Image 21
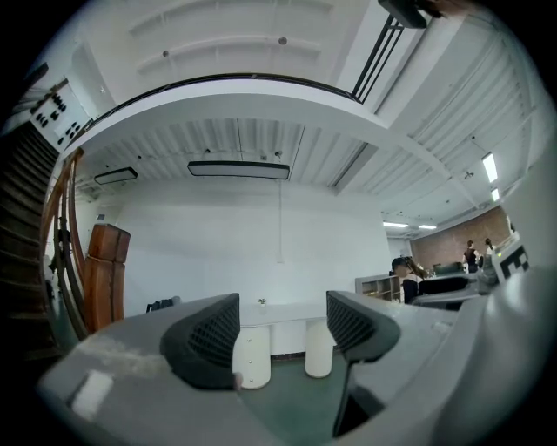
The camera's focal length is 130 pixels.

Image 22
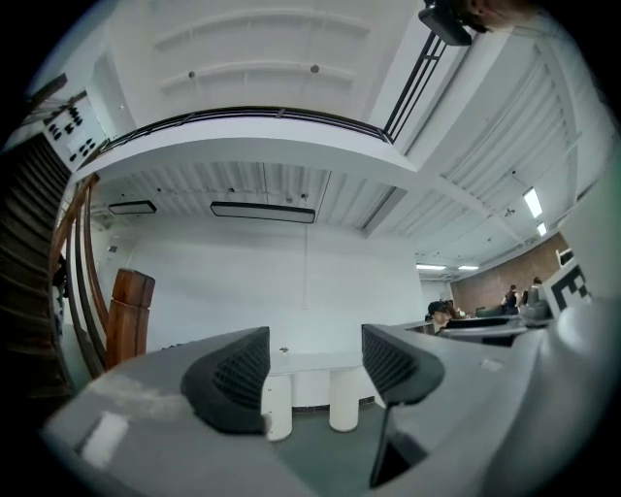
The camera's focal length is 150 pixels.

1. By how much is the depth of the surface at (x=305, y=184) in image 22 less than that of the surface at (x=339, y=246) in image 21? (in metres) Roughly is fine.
0.3 meters
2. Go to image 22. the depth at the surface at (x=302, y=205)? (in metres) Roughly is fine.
1.8 meters
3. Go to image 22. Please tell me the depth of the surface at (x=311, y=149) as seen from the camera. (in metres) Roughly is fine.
1.0 meters
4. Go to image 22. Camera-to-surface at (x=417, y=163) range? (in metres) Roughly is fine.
1.0 meters
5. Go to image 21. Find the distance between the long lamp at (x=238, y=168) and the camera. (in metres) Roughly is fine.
1.3 meters
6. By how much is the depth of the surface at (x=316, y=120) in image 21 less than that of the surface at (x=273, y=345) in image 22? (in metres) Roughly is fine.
0.5 meters
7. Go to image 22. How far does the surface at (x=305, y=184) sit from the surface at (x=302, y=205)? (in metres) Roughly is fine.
0.3 meters
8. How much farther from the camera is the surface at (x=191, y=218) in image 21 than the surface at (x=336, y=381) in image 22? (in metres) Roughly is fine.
0.4 meters
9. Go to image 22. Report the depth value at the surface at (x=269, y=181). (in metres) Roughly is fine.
1.5 meters
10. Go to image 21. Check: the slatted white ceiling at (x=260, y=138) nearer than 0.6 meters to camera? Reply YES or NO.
NO
